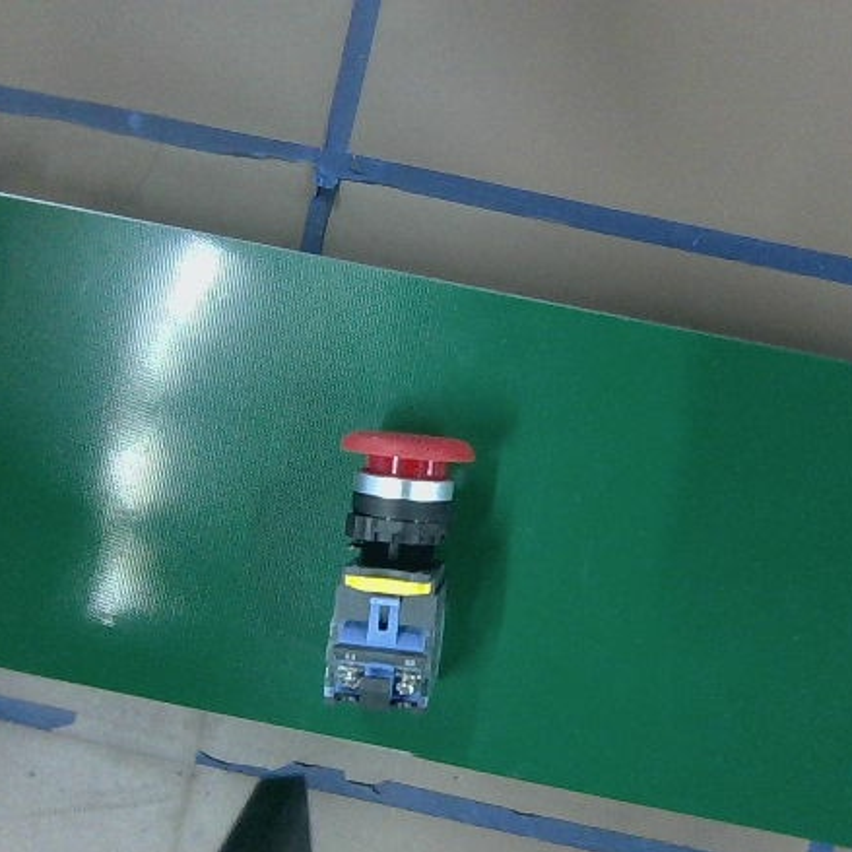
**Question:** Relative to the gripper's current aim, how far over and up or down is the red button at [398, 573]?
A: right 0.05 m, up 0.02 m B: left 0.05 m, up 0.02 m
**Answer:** B: left 0.05 m, up 0.02 m

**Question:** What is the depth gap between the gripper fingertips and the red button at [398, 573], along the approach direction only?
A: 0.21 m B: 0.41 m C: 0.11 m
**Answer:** C: 0.11 m

